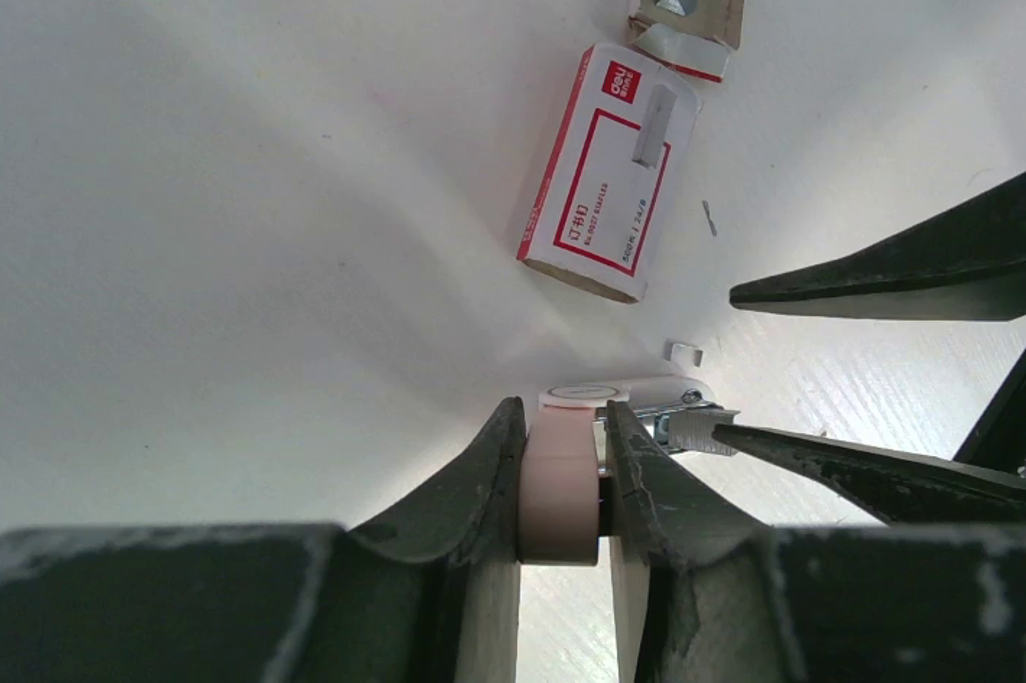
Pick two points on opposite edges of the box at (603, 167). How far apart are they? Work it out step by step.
Real size ≈ 3.7 cm
Endpoints: (553, 151), (670, 190)
Size in pixels = √((670 − 553)² + (190 − 151)²) = 123 px
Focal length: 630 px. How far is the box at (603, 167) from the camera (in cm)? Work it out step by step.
Depth = focal length × real size / size in pixels = 630 × 3.7 / 123 = 19.0 cm
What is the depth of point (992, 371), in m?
0.291
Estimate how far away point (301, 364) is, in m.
0.158
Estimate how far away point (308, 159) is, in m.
0.157
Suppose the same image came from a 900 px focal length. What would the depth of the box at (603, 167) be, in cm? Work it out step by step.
Depth = focal length × real size / size in pixels = 900 × 3.7 / 123 = 27.1 cm
